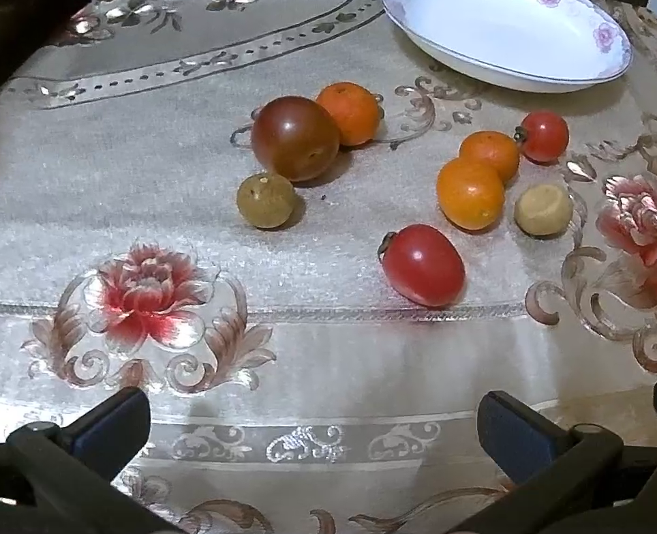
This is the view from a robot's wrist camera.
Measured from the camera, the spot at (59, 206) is 9.0 inches away.
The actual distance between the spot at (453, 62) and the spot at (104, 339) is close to 9.4 inches.
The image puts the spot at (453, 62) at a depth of 10.9 inches.
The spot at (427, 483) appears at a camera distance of 6.4 inches.
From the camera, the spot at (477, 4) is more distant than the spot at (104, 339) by 6.3 inches.
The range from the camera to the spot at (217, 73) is 11.8 inches.
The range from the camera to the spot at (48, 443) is 3.2 inches.
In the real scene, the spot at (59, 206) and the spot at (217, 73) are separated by 5.2 inches, point to point.
